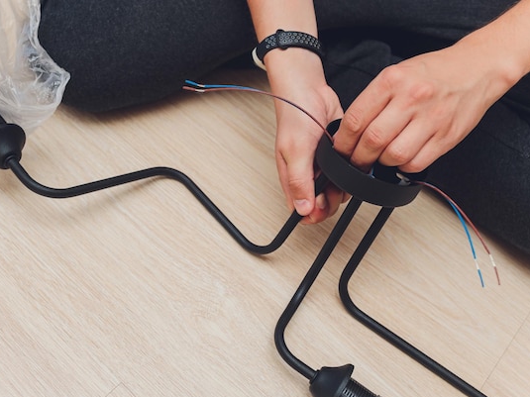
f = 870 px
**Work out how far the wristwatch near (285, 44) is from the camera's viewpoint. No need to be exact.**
81 cm

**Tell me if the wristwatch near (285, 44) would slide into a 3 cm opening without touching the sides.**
yes

